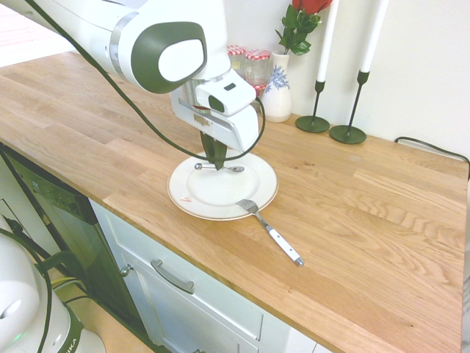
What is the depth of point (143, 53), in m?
0.327
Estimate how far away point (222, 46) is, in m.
0.414
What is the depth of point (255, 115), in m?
0.464
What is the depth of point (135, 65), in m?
0.337
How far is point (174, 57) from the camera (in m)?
0.344
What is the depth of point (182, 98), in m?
0.534
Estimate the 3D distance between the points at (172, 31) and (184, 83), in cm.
6.3
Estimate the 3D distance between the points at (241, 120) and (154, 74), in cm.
15.3
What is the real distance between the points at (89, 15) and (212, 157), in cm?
31.4
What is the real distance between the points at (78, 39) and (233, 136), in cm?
25.3
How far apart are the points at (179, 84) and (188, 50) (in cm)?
4.2
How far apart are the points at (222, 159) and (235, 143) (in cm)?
10.8
